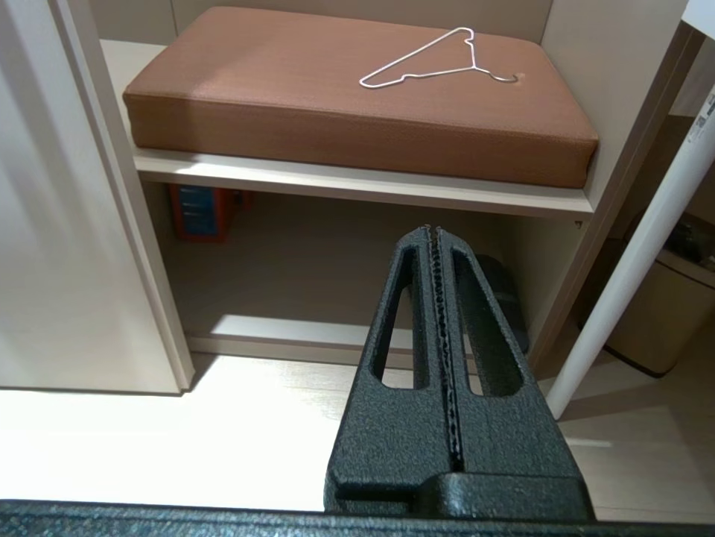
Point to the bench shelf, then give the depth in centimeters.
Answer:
(366, 183), 69.5 centimeters

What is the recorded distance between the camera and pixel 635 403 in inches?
35.53

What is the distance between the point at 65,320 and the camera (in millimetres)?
768

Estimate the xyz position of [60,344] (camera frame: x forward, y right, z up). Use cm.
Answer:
(80.6, -48.4, -12.4)

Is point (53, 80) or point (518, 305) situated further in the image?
point (518, 305)

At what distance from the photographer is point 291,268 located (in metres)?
1.075

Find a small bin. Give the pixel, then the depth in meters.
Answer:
(672, 305), 0.840 meters

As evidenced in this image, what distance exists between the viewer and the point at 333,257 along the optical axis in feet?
3.611

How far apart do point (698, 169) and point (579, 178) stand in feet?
0.618

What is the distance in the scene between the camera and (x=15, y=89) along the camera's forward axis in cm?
53.0

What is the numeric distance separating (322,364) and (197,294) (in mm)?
297

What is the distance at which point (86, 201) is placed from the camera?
24.50 inches

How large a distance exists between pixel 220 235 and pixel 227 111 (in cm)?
46.1

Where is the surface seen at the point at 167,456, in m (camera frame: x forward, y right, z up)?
(0.810, -0.314, -0.312)

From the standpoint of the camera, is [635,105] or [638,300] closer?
[635,105]

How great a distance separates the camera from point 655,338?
0.896 m

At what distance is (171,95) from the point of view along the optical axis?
676 millimetres

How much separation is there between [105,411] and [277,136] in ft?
1.882

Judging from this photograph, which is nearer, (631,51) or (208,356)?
(631,51)
